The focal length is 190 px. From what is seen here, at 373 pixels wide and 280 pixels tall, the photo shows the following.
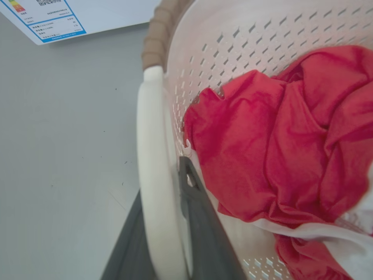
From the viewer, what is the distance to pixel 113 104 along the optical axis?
237 millimetres

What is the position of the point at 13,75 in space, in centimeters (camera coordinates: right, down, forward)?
(-22.3, -8.4, 23.1)

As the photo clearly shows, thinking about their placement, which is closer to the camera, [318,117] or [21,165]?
[318,117]

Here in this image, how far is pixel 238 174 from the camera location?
0.185 metres

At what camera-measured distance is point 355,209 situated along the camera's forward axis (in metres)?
0.152

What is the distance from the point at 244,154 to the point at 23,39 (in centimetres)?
31.4

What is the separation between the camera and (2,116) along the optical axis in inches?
8.79

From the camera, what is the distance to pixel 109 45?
24.7 cm

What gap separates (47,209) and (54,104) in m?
0.129

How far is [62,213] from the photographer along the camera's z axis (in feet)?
0.707

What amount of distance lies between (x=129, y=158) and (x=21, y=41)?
8.38 inches

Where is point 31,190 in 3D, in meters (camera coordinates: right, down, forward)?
(-0.188, 0.061, 0.215)

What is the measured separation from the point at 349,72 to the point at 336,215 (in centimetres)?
12.8

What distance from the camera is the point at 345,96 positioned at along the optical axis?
17.1 centimetres

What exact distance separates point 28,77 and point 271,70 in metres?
0.291

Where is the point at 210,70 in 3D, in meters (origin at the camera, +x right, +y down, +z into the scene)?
(0.021, -0.060, 0.169)

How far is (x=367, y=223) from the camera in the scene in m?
0.151

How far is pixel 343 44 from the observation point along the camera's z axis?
18.4 cm

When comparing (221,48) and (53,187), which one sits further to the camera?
(53,187)

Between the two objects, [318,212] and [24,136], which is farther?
[24,136]

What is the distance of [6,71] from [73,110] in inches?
4.13
